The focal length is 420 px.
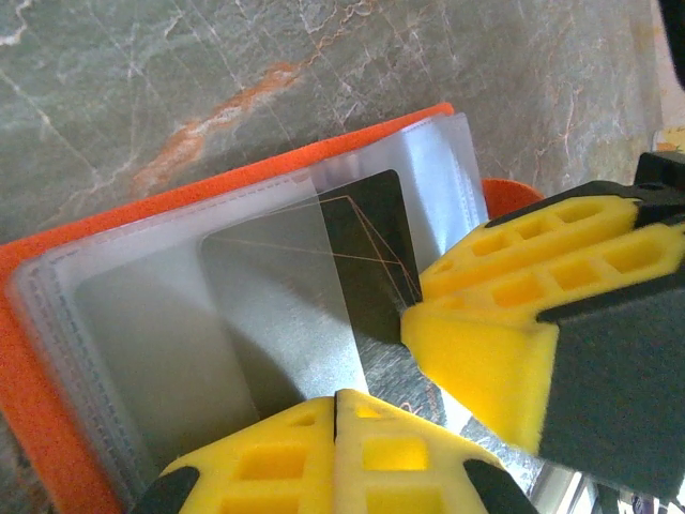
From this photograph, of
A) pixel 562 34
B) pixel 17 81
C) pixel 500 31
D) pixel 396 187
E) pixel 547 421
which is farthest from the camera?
pixel 562 34

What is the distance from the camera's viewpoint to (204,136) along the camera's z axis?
0.09 meters

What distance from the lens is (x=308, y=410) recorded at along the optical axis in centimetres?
8.1

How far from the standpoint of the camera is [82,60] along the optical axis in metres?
0.07

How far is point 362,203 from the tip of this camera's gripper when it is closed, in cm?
5.0

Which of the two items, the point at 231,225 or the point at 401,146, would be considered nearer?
the point at 231,225

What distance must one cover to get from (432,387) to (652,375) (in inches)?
2.29

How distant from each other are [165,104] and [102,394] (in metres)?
0.06

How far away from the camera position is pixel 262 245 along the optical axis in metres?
0.09

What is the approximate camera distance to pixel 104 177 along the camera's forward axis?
0.07 metres

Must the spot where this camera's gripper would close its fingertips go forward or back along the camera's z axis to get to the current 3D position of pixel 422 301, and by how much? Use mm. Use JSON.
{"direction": "forward", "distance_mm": 21}

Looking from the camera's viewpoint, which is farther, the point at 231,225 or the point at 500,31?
the point at 500,31

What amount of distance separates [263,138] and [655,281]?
3.38 inches

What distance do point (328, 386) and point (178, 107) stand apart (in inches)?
2.72

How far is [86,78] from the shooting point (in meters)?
0.07

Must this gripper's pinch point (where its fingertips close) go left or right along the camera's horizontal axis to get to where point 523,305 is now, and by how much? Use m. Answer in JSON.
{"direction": "right", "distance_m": 0.038}

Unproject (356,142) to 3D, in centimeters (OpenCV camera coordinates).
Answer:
(0.5, -3.1, 11.5)

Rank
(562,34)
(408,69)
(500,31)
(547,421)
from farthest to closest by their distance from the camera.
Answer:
(562,34) > (500,31) > (408,69) > (547,421)

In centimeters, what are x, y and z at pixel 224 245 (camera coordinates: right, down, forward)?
(-2.2, -0.2, 8.3)

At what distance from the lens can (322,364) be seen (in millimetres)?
98

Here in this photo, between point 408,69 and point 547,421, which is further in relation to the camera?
point 408,69

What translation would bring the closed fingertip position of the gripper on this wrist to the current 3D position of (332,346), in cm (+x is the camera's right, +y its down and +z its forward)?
(-0.2, -1.4, 0.6)

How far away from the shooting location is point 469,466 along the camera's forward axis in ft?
0.20

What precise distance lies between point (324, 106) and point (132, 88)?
5.0 centimetres

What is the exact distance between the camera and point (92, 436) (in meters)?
0.07

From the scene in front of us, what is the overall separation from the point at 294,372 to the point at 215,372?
0.02 meters

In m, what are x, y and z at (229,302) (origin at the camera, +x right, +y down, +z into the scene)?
(-0.021, 0.009, 0.083)
